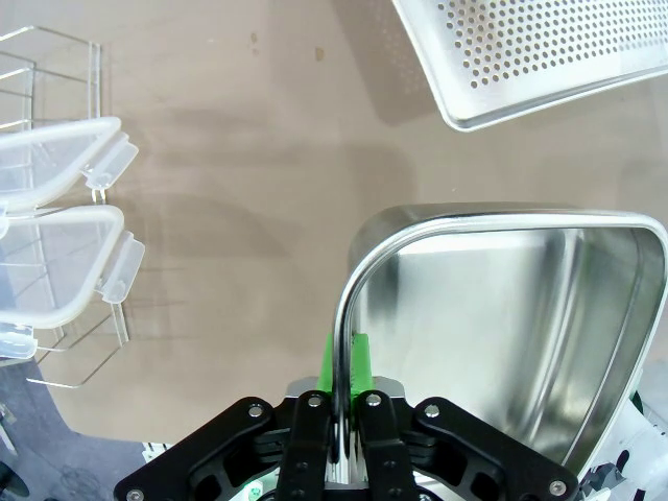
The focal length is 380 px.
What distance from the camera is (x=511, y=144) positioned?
0.329m

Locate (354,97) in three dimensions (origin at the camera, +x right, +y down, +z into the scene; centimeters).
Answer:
(1.8, -13.2, 30.8)

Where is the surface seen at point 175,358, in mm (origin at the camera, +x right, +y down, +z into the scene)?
(-164, 112, 361)

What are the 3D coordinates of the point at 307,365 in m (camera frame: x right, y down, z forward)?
(-0.027, 0.117, 0.375)

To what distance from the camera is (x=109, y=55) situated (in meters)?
0.275

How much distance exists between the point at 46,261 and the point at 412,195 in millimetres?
377

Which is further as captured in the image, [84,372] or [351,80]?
[84,372]

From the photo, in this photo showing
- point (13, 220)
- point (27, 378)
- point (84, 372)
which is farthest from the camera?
point (27, 378)

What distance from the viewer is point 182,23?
0.903 ft

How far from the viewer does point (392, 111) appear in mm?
314

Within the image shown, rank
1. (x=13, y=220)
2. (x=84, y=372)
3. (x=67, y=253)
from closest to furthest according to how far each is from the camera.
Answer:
1. (x=13, y=220)
2. (x=67, y=253)
3. (x=84, y=372)

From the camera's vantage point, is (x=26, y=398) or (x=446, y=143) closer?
(x=446, y=143)

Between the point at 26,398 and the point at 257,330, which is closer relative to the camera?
the point at 257,330

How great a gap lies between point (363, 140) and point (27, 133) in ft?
1.028

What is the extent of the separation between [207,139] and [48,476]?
2312 millimetres

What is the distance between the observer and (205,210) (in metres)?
0.324

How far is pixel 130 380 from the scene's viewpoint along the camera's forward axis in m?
0.365

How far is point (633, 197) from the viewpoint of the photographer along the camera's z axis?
0.357m

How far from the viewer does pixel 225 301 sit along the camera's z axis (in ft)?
1.141

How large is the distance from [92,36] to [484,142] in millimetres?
391

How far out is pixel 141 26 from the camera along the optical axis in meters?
0.271

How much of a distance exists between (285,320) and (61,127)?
0.910 ft
